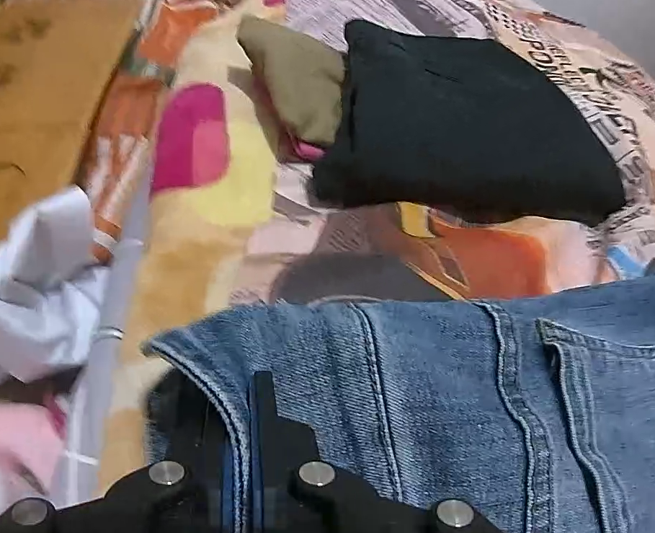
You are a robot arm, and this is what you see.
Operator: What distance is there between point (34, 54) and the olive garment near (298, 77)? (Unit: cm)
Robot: approx. 36.3 cm
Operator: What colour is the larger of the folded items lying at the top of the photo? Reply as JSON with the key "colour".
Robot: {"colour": "black"}
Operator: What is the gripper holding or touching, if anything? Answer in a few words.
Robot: The edge of a blue denim garment
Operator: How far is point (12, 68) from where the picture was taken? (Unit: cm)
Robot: approx. 39.0 cm
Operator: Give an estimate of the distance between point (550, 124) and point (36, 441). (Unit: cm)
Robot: approx. 46.4 cm
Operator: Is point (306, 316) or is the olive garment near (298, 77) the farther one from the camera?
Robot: the olive garment near (298, 77)
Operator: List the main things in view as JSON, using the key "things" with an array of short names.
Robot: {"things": ["denim garment", "black folded cloth", "olive folded cloth", "patterned sheet", "white cloth or bag", "pink item", "black gripper"]}
